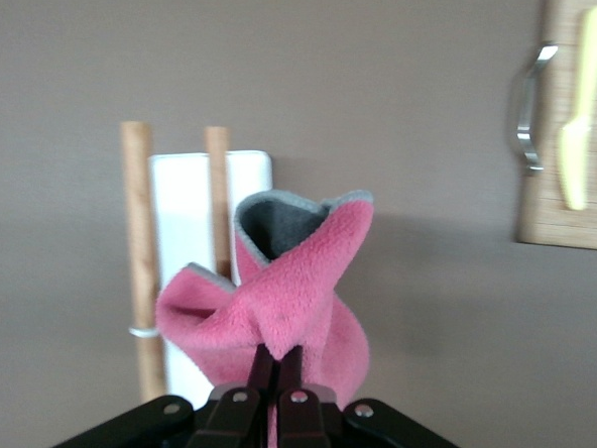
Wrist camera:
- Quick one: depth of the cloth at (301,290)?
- Depth: 5.9 in.
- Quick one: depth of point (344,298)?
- Depth: 14.1 in.
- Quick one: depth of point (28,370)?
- Depth: 14.0 in.
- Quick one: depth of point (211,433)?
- Depth: 3.6 in.
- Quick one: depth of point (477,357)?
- Depth: 14.2 in.
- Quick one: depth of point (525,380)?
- Depth: 14.3 in.
